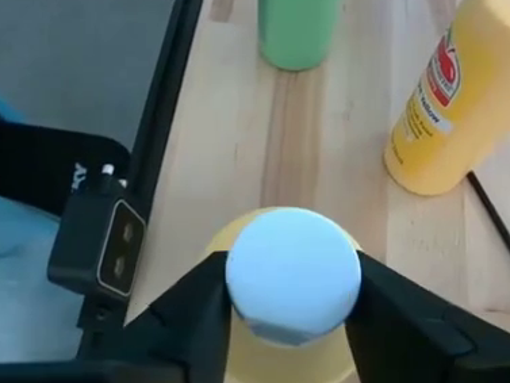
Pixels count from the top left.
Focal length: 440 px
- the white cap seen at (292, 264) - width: 3 centimeters.
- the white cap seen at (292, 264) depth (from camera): 9 centimeters.
